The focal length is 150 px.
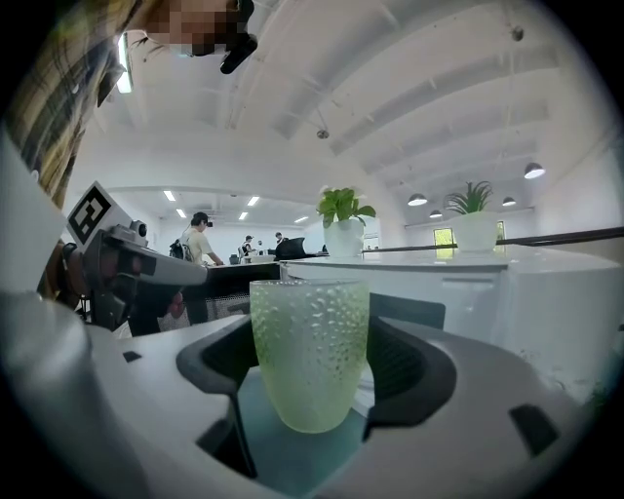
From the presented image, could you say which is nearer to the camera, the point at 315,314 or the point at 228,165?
the point at 315,314

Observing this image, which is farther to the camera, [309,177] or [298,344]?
[309,177]

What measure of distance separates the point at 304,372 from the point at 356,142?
3930mm

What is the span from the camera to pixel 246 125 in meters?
2.217

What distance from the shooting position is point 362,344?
7.2 cm

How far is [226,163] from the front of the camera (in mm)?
2240

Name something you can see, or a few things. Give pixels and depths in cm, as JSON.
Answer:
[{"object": "upright green dimpled cup", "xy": [310, 350], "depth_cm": 6.3}]

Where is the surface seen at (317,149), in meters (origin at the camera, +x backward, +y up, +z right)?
(-3.214, 2.372, 0.132)

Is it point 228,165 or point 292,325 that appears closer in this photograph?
point 292,325

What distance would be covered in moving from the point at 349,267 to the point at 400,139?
4.061m

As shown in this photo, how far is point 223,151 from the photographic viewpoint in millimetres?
2188

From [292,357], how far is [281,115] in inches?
131.47

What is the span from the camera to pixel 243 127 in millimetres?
2238

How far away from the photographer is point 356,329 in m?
0.069

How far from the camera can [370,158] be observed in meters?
3.411

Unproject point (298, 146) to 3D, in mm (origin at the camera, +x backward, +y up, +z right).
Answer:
(-3079, 2363, -310)

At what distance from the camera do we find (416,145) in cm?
266.2

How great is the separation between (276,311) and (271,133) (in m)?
3.689
